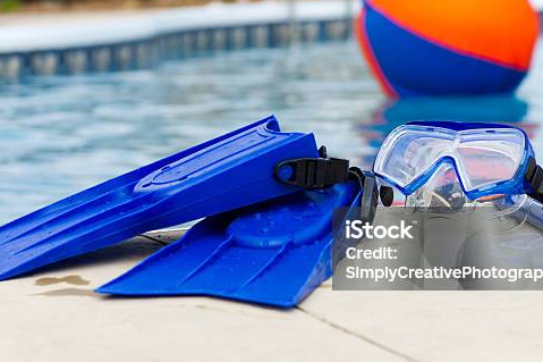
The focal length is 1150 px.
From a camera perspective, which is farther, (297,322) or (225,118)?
(225,118)

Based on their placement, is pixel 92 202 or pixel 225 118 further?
pixel 225 118

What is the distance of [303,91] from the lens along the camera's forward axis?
28.8 feet

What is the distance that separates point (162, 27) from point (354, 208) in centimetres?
826

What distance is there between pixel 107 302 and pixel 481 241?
3.22 feet

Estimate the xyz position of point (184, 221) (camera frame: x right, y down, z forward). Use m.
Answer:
(-0.24, 0.11, 3.12)

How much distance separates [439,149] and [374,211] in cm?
25

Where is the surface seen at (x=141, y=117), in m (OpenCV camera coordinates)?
(-0.85, -0.42, 7.49)

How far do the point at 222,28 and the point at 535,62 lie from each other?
342 cm

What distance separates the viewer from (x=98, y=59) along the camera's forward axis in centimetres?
1029

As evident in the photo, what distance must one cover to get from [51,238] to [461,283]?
1.12 metres

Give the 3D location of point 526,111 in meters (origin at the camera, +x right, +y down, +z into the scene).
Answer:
(1.67, -0.45, 7.48)

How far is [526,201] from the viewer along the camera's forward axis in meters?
3.24

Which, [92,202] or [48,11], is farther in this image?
[48,11]

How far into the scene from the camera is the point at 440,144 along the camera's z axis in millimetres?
3236

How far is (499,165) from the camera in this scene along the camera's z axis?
315cm

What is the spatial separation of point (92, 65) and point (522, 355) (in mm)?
8309

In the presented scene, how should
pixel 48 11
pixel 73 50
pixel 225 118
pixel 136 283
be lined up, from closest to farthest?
pixel 136 283 → pixel 225 118 → pixel 73 50 → pixel 48 11

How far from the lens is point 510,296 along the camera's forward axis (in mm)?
2732

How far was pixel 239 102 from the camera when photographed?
822 cm

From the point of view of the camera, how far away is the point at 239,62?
11.2 meters

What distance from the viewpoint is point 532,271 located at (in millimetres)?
2866

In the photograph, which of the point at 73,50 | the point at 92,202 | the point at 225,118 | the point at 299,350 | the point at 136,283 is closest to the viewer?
the point at 299,350
